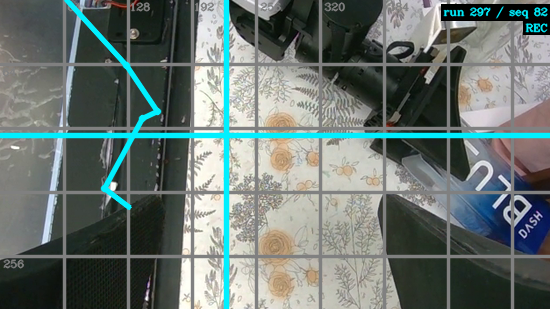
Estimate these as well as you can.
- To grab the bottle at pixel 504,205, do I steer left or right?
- Right
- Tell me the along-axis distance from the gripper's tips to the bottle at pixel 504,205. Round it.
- 12 cm
